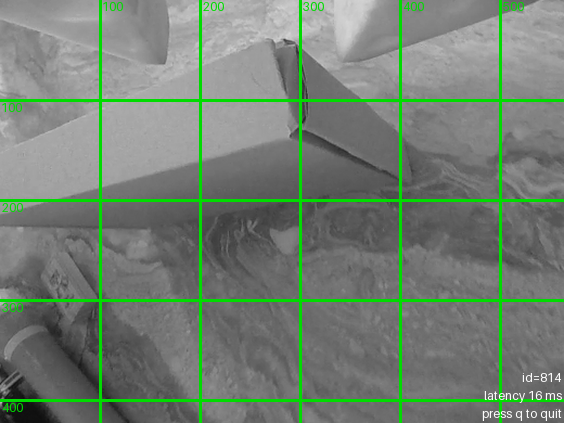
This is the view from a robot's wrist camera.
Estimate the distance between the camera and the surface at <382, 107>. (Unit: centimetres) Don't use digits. Twenty-five centimetres.
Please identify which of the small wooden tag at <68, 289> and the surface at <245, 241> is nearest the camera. The surface at <245, 241>.
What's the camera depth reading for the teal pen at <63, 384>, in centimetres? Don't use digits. Thirty-two centimetres.
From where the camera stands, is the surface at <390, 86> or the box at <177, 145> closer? The box at <177, 145>.
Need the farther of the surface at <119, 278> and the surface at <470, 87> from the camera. The surface at <119, 278>.
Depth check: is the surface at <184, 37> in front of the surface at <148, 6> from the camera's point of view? No.
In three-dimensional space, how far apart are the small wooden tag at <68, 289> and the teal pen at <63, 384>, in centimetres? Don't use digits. Seven centimetres.
